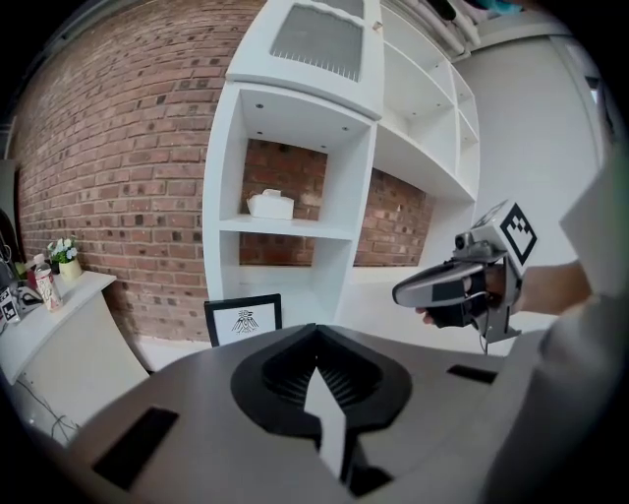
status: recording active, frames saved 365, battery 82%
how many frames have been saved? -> 365 frames have been saved.
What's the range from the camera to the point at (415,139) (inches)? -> 20.2
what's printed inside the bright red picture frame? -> the frame is actually black, not red, and it holds a dark design on a white background.
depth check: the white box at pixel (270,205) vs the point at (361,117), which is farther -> white box at pixel (270,205)
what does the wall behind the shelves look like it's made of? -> it looks like it's made of reddish brick.
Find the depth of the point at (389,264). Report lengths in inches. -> 33.2
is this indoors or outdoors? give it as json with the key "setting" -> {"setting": "indoors"}
